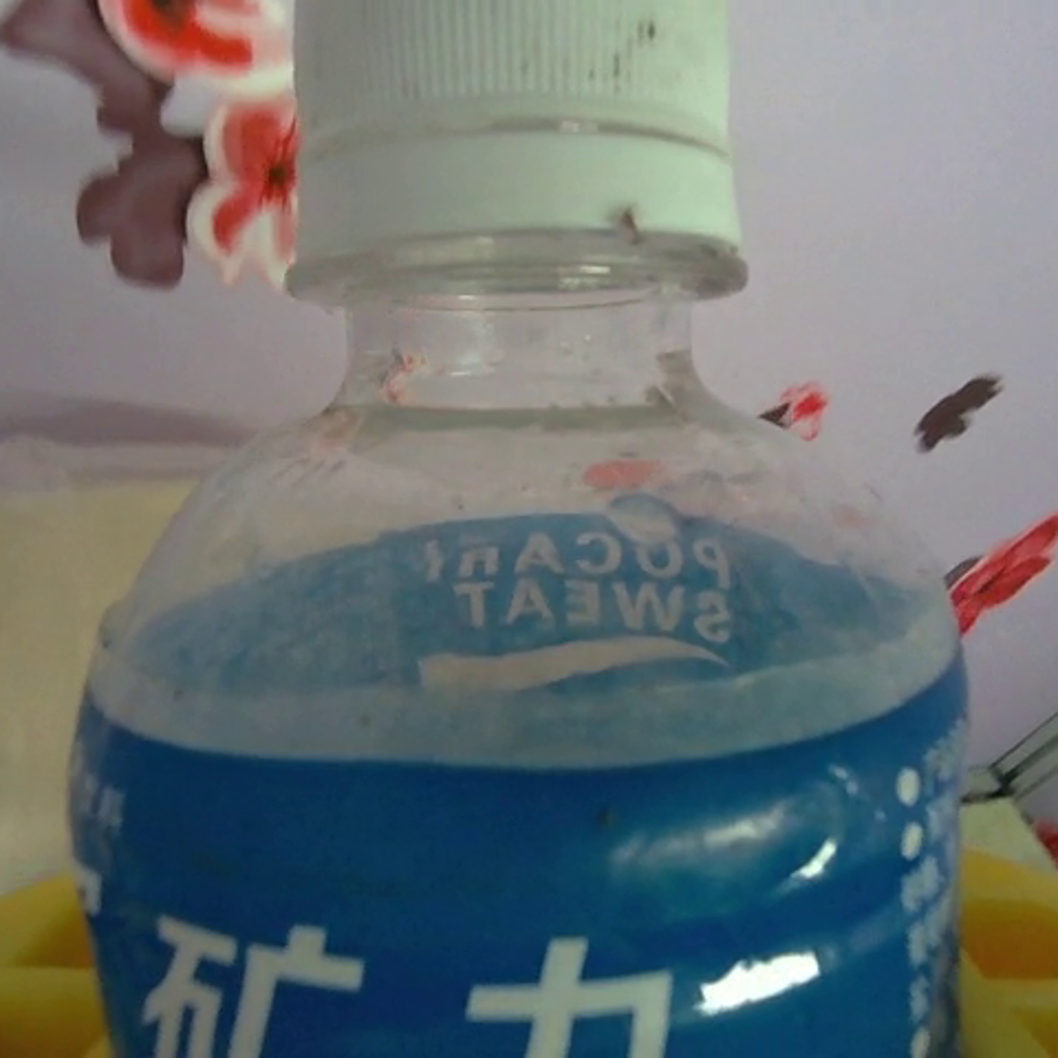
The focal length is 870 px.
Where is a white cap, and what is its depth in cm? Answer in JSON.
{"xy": [457, 115], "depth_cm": 6.6}
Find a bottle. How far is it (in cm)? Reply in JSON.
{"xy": [521, 721], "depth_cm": 5.2}
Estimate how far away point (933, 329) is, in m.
0.336
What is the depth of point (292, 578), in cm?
6.3
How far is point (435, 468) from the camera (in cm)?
6.9
